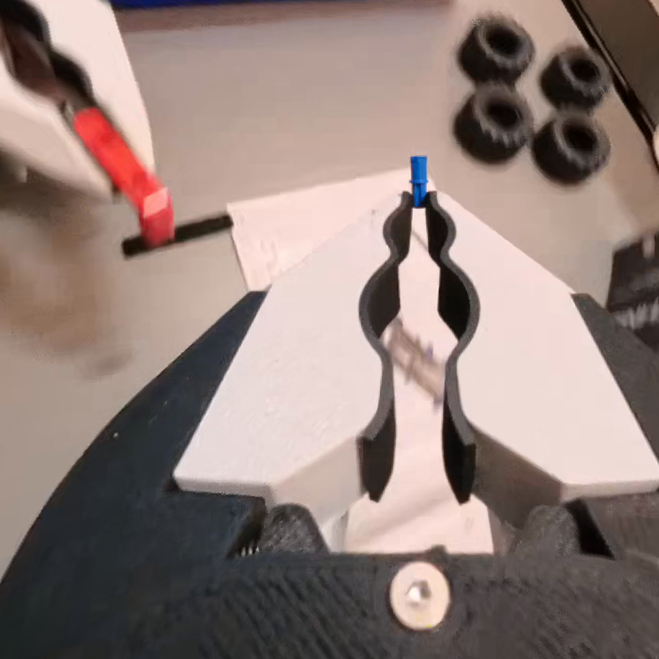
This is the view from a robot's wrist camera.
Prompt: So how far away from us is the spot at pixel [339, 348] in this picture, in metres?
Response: approximately 0.085m

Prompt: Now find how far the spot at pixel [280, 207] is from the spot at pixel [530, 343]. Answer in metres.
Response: approximately 0.243m

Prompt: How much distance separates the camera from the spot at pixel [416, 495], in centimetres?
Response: approximately 27.8cm

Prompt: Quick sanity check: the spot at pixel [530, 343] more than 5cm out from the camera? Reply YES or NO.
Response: YES

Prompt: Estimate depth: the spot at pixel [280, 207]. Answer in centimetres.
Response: approximately 30.3cm

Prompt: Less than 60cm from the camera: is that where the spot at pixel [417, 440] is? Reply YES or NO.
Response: YES

